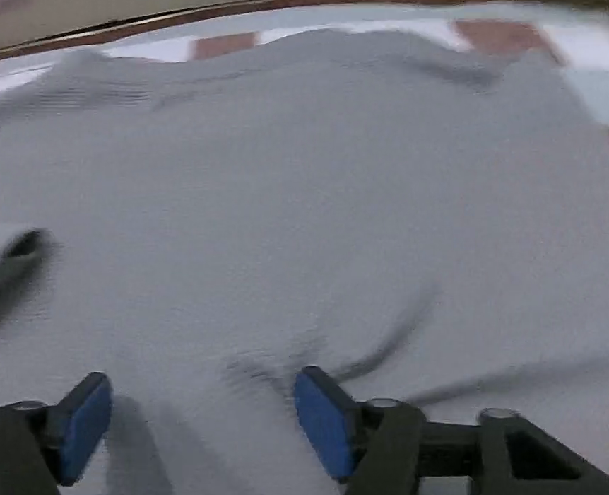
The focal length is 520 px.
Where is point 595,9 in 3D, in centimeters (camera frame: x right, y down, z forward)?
(26.3, -20.1, 37.0)

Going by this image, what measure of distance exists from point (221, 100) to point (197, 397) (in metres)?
0.174

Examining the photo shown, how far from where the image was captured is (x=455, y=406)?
158 millimetres

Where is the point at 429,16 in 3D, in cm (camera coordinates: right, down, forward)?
(9.9, -16.9, 35.7)

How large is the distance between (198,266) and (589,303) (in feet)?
0.506

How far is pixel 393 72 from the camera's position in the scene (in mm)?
276

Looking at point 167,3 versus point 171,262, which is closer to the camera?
point 171,262

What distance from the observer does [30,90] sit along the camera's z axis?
11.31 inches

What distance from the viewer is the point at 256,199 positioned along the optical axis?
0.228m

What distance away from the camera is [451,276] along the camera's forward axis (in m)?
0.191

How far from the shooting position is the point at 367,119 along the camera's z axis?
255 millimetres

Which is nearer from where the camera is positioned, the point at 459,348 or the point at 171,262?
the point at 459,348

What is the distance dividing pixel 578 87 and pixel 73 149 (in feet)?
1.010

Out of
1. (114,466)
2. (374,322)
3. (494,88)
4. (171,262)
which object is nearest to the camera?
(114,466)

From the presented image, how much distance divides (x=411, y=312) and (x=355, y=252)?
1.37 inches

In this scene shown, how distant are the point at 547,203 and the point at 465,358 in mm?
81

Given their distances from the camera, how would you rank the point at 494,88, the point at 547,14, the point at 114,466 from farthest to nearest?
the point at 547,14
the point at 494,88
the point at 114,466

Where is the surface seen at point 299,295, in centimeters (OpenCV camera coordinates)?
(-0.2, 1.8, 19.2)

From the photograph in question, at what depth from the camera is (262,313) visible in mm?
189

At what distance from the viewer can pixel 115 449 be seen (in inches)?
6.23

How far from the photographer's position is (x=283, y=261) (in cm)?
20.4

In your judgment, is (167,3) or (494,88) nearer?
(494,88)

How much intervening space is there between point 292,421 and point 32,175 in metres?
0.190
